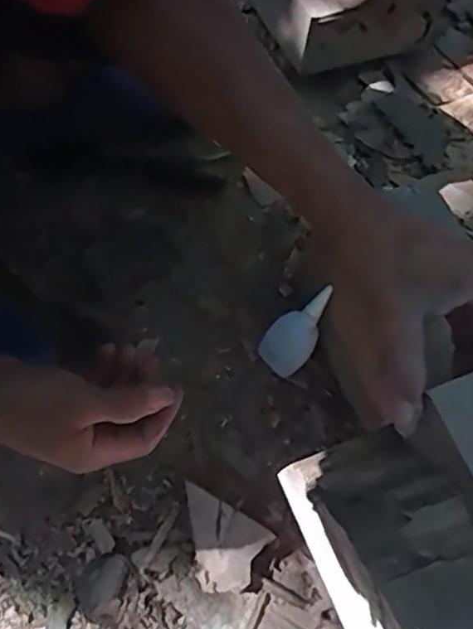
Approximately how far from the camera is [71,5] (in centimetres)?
34.3

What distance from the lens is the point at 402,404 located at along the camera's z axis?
31.7 cm

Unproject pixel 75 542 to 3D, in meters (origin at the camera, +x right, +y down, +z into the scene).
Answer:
(-0.139, 0.195, 0.519)

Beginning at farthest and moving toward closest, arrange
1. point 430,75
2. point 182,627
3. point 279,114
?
point 430,75, point 182,627, point 279,114

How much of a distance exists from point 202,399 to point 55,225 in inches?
9.54

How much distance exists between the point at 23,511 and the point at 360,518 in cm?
32.9

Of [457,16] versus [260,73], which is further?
[457,16]

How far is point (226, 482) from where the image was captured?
55.1 cm

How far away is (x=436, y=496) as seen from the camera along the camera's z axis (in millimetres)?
310

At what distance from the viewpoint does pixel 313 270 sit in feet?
1.977

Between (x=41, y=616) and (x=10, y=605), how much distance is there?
0.093 feet

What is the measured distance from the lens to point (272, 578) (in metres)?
0.525

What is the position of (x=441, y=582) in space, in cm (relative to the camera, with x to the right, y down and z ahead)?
(9.0, 11.9, 28.3)

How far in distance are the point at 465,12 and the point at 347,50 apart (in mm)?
217

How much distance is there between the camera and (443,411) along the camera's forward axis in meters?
0.307

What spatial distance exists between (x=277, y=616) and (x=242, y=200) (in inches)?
15.84

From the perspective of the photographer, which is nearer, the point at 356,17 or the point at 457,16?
the point at 356,17

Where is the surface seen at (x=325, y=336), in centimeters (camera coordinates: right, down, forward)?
(8.1, 1.9, 56.3)

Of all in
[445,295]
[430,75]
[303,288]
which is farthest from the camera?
[430,75]

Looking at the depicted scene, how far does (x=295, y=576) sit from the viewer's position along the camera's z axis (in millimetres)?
531

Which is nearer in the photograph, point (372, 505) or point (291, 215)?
point (372, 505)

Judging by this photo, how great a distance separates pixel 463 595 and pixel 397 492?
0.176 feet

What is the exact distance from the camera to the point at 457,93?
728mm
